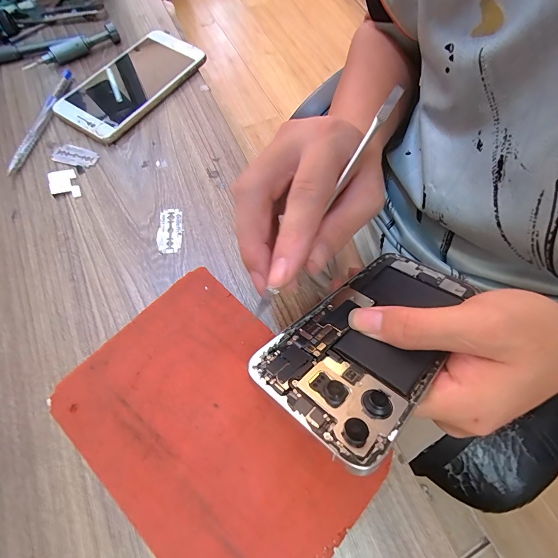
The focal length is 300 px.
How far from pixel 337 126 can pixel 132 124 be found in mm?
221

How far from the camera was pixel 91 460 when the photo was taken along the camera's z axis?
0.506 feet

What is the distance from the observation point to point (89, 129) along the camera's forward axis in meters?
0.288

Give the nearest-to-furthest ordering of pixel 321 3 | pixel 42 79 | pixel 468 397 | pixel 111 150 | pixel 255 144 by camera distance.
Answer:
pixel 468 397 → pixel 111 150 → pixel 42 79 → pixel 255 144 → pixel 321 3

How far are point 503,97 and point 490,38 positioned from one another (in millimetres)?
39

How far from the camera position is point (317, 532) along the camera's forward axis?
146mm

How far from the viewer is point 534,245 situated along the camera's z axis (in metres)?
0.221

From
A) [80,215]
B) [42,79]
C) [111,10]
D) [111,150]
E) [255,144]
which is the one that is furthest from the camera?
[255,144]

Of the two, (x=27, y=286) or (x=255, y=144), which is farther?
(x=255, y=144)

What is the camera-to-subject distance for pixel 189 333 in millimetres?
180

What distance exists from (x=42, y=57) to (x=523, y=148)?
0.470 meters

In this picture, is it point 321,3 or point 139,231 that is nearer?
point 139,231

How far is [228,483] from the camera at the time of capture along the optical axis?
0.497 feet

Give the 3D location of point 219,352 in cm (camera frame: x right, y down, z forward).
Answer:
(-3.5, 4.3, 17.5)

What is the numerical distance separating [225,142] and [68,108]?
160mm

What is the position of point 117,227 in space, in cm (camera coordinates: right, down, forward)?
(-13.7, -4.4, 25.6)

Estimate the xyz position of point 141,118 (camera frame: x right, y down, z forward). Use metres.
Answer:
(-0.137, -0.160, 0.300)

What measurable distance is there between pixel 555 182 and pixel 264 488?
254mm

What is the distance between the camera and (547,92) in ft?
0.616

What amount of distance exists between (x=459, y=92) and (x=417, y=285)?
15.8cm

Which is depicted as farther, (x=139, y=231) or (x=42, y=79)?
(x=42, y=79)

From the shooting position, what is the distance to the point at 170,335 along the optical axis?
0.179 m

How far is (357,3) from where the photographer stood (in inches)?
59.98
